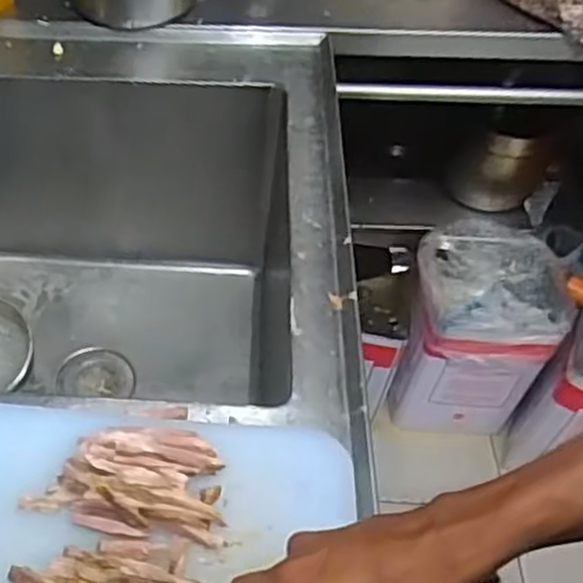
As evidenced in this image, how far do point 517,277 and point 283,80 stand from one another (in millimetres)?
700

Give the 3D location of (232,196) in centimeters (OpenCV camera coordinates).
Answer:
(-10.2, -15.0, 118.8)

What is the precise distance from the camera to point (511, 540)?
389mm

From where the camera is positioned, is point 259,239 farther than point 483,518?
Yes

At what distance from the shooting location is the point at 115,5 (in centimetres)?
111.4

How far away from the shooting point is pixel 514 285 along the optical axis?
1.488 metres

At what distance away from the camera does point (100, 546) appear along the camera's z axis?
526mm

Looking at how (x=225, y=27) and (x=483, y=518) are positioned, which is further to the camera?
(x=225, y=27)

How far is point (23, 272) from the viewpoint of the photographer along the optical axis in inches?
47.29

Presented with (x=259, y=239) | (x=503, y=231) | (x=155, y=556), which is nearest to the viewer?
(x=155, y=556)

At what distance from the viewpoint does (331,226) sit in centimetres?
83.5

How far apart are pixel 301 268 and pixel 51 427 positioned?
31.7cm

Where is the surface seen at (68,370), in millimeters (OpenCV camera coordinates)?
(-345, 123, 1089)

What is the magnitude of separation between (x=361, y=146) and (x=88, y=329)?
909 mm

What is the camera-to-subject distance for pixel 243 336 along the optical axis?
3.789 feet

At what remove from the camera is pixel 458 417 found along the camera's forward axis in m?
1.631

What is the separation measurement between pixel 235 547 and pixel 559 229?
149.0cm

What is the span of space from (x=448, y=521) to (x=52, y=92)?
83.2 cm

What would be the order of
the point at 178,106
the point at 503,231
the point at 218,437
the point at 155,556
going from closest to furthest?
1. the point at 155,556
2. the point at 218,437
3. the point at 178,106
4. the point at 503,231

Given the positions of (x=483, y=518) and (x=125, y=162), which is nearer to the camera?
(x=483, y=518)

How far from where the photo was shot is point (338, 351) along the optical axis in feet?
2.340

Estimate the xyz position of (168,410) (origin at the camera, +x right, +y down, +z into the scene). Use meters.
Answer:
(-0.113, 0.108, 0.645)

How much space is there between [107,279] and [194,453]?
0.696 m
